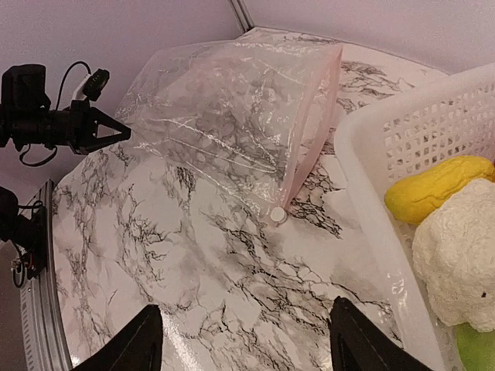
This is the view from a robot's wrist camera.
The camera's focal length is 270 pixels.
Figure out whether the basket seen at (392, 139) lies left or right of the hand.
Right
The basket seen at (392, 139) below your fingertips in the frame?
No
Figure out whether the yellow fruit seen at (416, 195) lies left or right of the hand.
Right
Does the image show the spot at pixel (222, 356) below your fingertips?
Yes
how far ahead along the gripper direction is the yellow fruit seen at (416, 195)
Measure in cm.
Approximately 10.5 cm
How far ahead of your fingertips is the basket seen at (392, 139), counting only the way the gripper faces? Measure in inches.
Approximately 5.2 in
